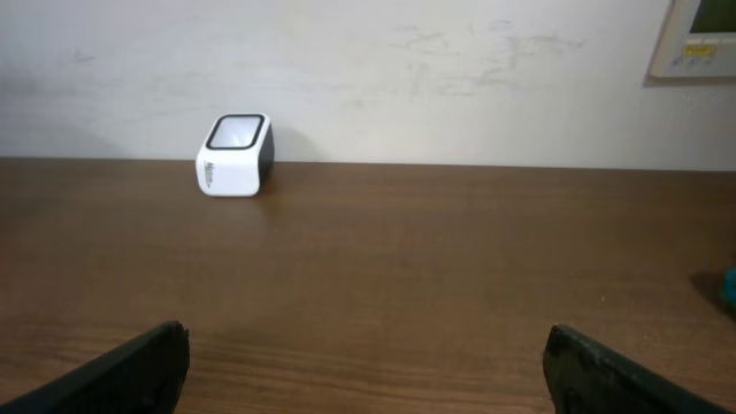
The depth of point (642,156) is 58 cm.
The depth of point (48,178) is 62 cm.
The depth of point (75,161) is 68 cm.
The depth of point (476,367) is 28 cm.
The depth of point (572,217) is 46 cm.
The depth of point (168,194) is 55 cm.
